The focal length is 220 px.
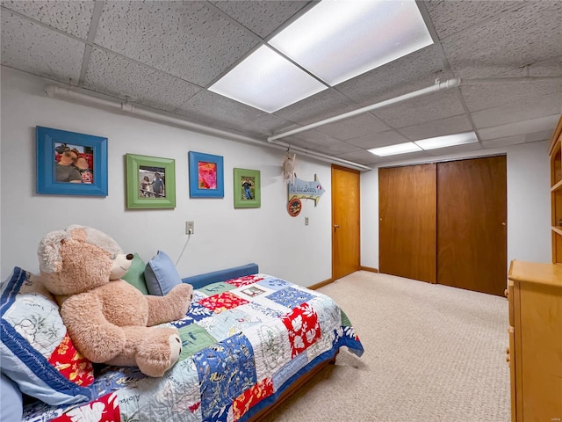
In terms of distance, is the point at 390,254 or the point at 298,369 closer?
the point at 298,369

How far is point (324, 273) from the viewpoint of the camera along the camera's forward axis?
12.6 feet

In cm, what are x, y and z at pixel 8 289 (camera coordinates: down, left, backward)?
(37, 127, -104)

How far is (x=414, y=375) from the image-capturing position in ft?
5.87

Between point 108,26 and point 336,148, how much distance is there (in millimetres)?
2860

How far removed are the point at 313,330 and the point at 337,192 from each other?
113 inches

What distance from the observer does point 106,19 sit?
3.46 ft

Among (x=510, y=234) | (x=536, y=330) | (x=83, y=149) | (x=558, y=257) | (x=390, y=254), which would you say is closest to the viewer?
(x=536, y=330)

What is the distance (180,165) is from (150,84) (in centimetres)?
73

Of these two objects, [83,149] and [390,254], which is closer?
[83,149]

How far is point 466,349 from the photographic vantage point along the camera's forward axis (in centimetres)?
211

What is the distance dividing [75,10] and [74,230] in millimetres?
1064

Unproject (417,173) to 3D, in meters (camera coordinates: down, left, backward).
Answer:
(-0.67, -2.47, -4.04)

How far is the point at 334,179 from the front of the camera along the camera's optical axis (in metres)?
4.05

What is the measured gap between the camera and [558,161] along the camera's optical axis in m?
2.33

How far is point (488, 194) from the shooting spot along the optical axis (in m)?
3.38

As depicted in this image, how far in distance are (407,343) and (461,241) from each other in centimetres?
233

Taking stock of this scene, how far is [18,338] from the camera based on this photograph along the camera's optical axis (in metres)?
0.84

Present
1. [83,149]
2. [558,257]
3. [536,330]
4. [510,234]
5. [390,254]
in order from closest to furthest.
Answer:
[536,330] < [83,149] < [558,257] < [510,234] < [390,254]

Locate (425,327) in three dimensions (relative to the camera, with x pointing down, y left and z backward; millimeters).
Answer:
(1303, -1617, -2498)

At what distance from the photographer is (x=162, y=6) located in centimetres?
99

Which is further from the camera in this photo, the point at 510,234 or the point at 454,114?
the point at 510,234

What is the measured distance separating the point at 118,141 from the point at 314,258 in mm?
2977
